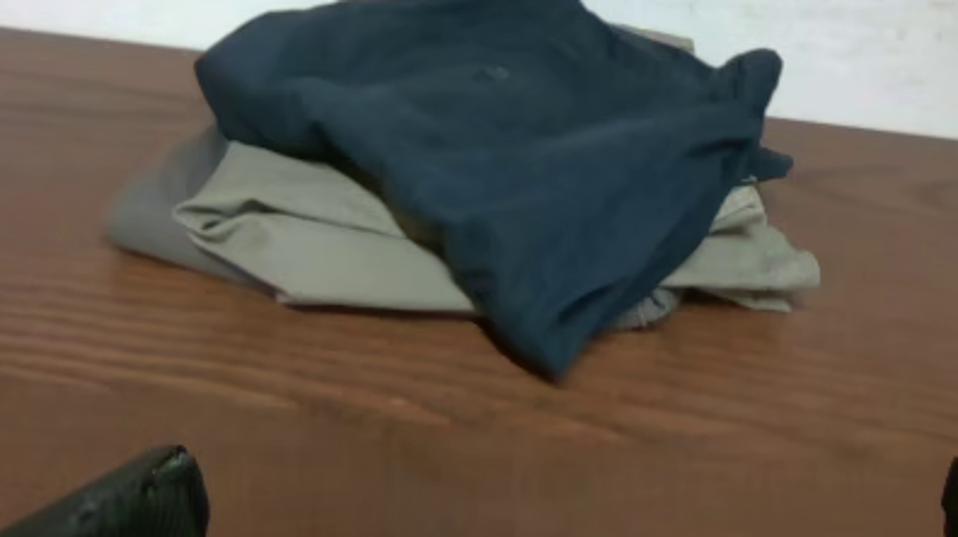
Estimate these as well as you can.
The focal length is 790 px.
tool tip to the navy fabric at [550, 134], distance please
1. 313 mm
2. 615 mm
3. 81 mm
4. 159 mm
1
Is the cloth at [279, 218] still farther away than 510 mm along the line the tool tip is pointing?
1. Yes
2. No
2
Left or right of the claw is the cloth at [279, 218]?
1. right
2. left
2
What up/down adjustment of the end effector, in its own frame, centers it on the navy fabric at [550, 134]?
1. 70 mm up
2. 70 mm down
2
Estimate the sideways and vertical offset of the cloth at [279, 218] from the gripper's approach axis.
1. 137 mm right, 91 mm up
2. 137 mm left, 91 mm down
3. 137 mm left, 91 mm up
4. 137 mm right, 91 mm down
2
